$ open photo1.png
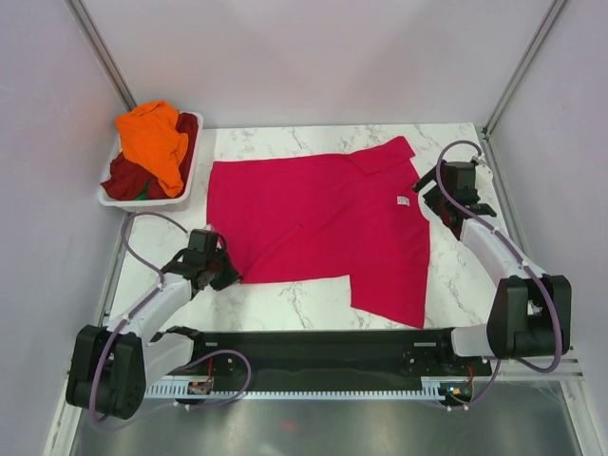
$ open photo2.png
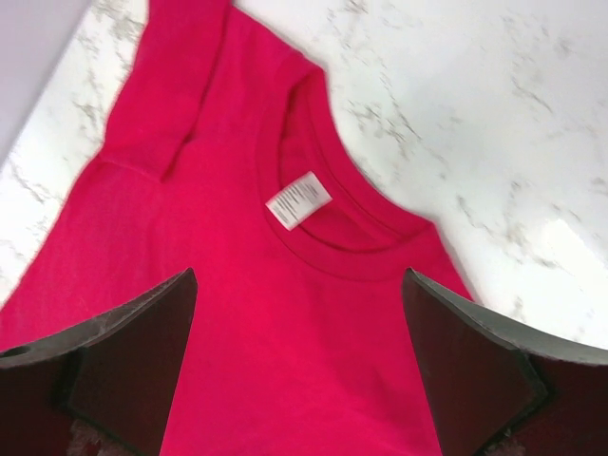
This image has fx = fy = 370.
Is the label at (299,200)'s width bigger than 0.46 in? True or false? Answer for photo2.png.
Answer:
true
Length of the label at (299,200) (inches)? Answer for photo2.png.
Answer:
1.8 in
